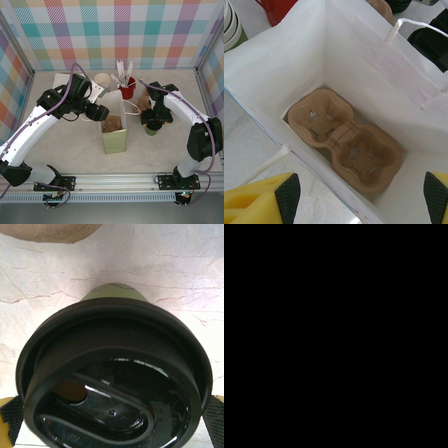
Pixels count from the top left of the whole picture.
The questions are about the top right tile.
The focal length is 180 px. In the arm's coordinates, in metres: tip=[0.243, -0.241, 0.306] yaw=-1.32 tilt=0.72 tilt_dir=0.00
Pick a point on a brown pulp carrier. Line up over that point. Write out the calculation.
Brown pulp carrier: pixel (345, 137)
Going straight down, the gripper lands at: (332, 164)
Offset right in the picture ≈ 0.021 m
Offset up in the picture ≈ 0.045 m
Picture right, in the arm's axes = (cos(yaw), sin(yaw)) = (cos(-1.32), sin(-1.32)) = (0.248, -0.969)
Picture up, in the arm's axes = (-sin(yaw), cos(yaw)) = (0.969, 0.248)
Move = offset right · picture right + offset up · picture up = 0.021 · (0.248, -0.969) + 0.045 · (0.969, 0.248) = (0.049, -0.009) m
New position = tip + move = (0.243, -0.241) + (0.049, -0.009) = (0.292, -0.250) m
Distance to move = √(0.049² + (-0.009)²) = 0.050 m
Lined up to begin with (within 0.02 m)? 0.050 ≥ 0.02, so no
